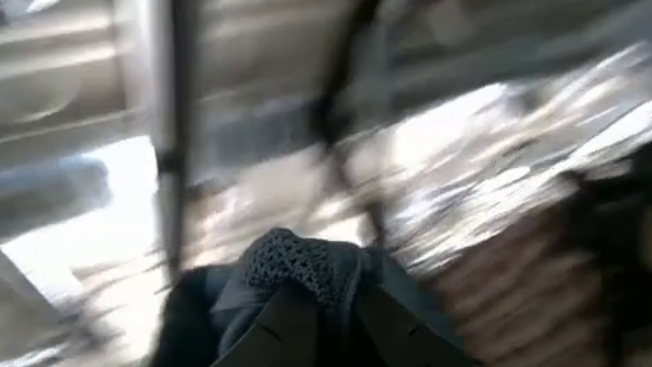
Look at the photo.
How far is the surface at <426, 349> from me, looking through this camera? approx. 6.6 centimeters
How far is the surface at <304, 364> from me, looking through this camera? approx. 6.1 centimeters
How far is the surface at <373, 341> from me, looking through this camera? approx. 6.9 centimeters
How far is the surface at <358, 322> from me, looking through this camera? approx. 7.8 centimeters
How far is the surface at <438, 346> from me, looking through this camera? approx. 6.7 centimeters
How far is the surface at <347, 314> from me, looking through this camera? approx. 8.3 centimeters
